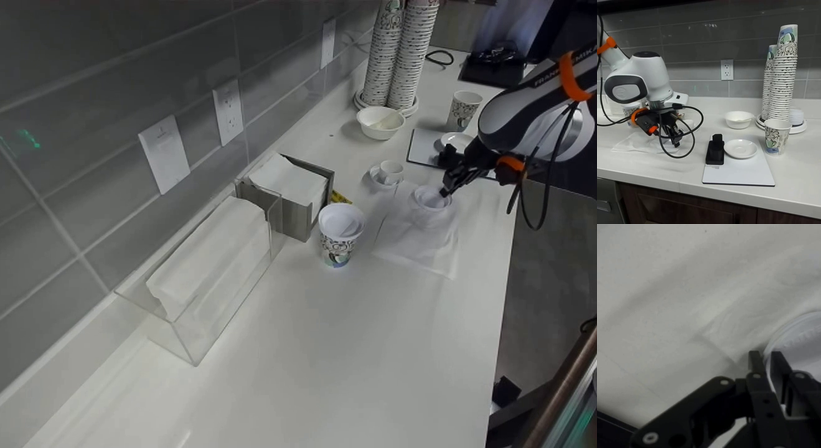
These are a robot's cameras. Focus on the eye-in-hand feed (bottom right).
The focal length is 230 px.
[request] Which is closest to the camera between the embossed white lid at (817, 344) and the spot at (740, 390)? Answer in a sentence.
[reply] Of the spot at (740, 390) and the embossed white lid at (817, 344), the one nearer the lens is the spot at (740, 390).
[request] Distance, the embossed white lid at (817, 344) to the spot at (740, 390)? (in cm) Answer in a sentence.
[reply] Going straight from the embossed white lid at (817, 344) to the spot at (740, 390) covers 8.8 cm.
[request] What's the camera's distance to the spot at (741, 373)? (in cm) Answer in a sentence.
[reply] The range from the camera to the spot at (741, 373) is 18.7 cm.
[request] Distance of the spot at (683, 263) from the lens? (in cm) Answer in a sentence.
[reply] The spot at (683, 263) lies at roughly 13.6 cm from the camera.
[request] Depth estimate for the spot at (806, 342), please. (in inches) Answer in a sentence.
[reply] The estimated depth of the spot at (806, 342) from the camera is 6.8 in.
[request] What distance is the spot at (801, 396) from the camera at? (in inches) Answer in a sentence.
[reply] Measured from the camera, the spot at (801, 396) is 4.1 in away.
